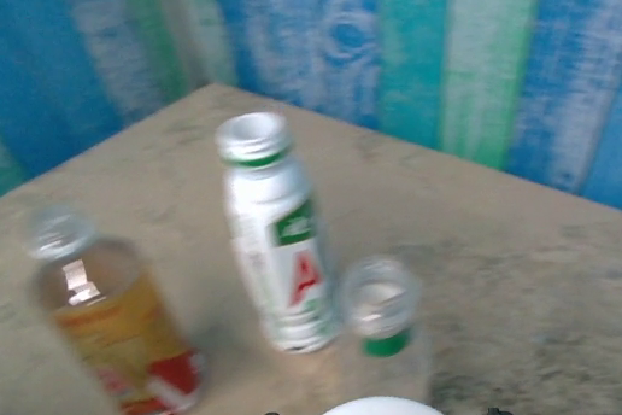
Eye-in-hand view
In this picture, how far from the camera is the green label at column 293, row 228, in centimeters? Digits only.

31.3

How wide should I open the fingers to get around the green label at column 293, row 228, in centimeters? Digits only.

2.9

